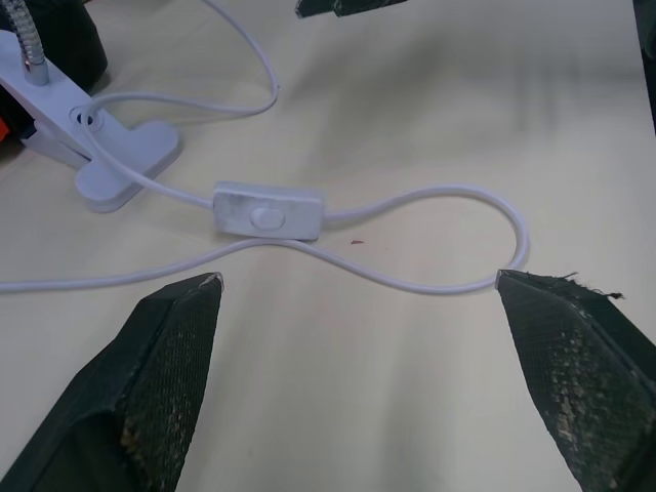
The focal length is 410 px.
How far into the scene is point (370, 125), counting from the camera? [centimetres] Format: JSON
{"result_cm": 28.4}

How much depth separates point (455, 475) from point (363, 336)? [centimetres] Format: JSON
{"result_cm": 3.7}

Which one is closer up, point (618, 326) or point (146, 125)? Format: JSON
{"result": "point (618, 326)"}

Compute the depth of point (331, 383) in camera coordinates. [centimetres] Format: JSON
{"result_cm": 17.2}

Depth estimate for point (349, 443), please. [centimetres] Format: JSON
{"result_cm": 15.8}

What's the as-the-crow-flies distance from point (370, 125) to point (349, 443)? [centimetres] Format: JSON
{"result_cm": 20.7}

